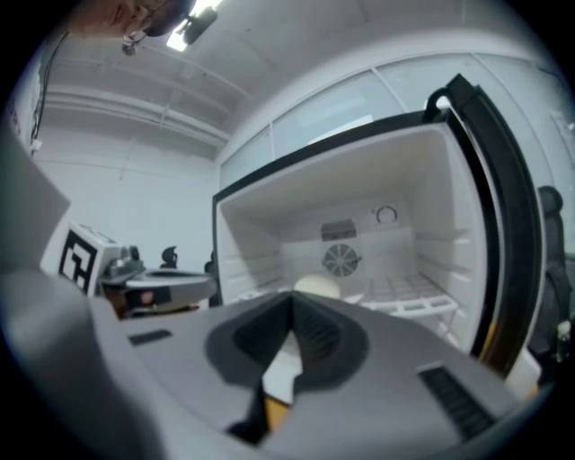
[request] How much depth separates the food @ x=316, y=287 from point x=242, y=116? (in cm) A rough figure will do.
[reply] about 144 cm
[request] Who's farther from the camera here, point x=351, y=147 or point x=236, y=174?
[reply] point x=236, y=174
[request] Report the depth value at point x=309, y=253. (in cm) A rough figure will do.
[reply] about 36 cm
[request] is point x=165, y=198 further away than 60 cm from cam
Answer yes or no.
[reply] yes
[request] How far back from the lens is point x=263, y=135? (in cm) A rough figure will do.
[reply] about 127 cm
